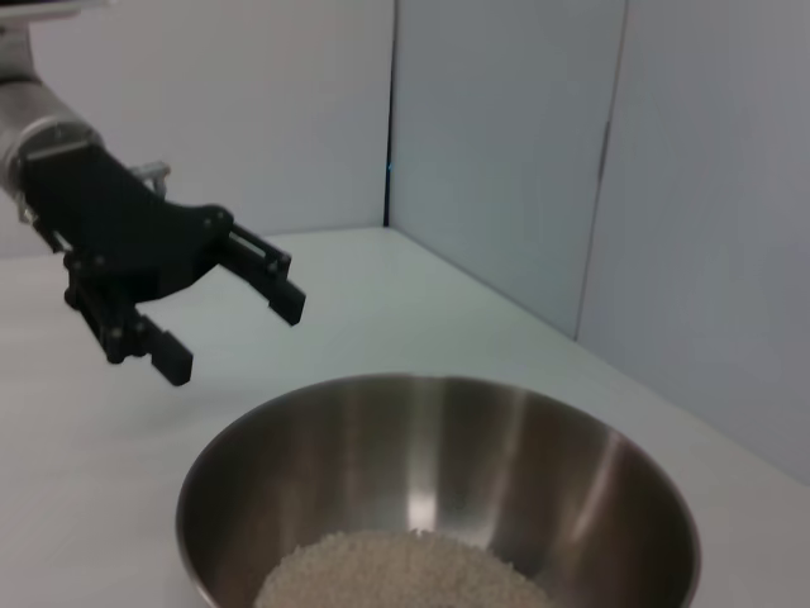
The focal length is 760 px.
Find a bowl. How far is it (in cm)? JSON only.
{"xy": [571, 495], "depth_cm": 39.5}
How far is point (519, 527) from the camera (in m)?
0.411
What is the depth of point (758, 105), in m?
0.499
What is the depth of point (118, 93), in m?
0.788
